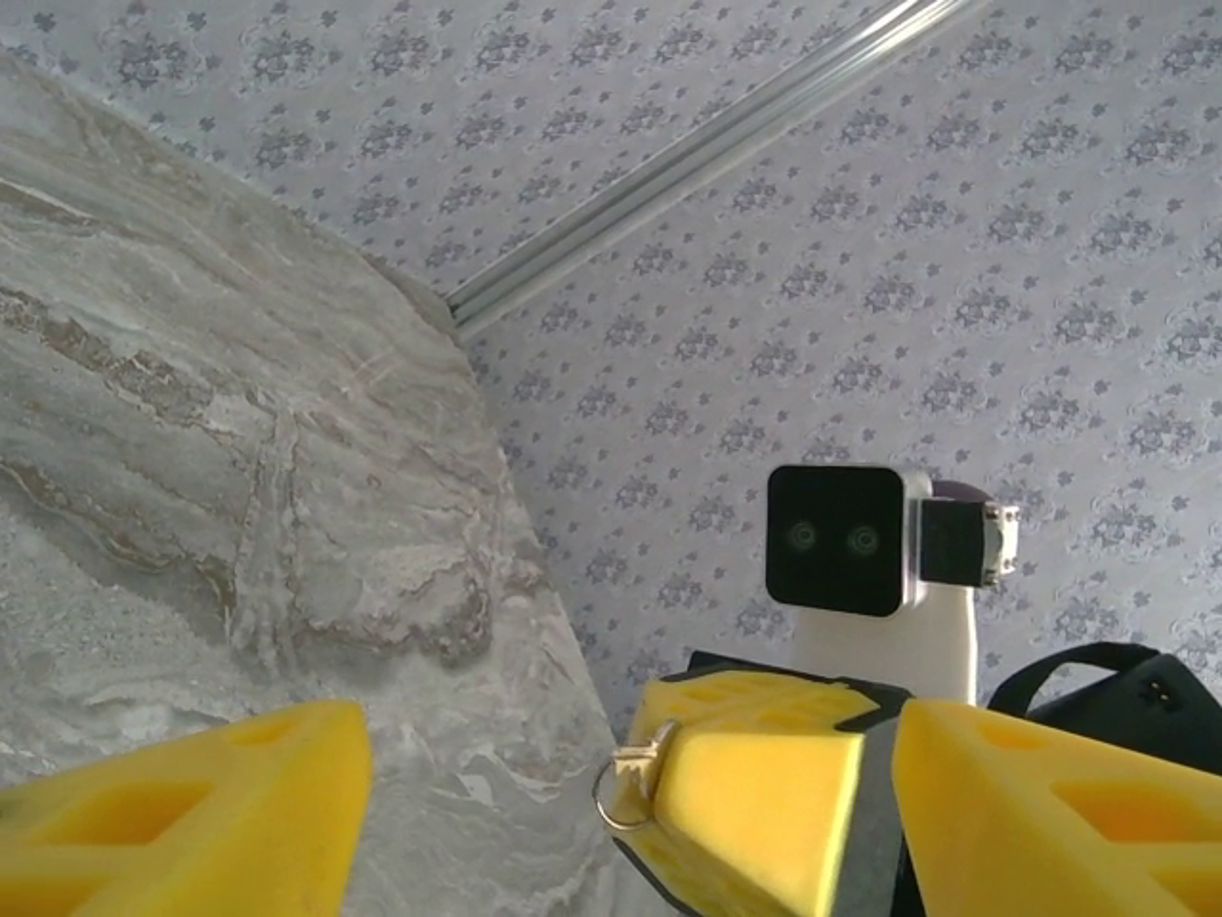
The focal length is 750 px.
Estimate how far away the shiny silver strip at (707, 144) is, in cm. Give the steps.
True size ~ 5.5 cm
Edges: (697, 128), (725, 171)
Apparent size = sqrt((725 - 697)**2 + (171 - 128)**2) = 51 px
Distance = focal length * true size / apparent size = 750 * 5.5 / 51 = 80.9 cm
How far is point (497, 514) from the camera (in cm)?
72.5
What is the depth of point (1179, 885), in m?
0.056
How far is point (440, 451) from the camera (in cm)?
68.5
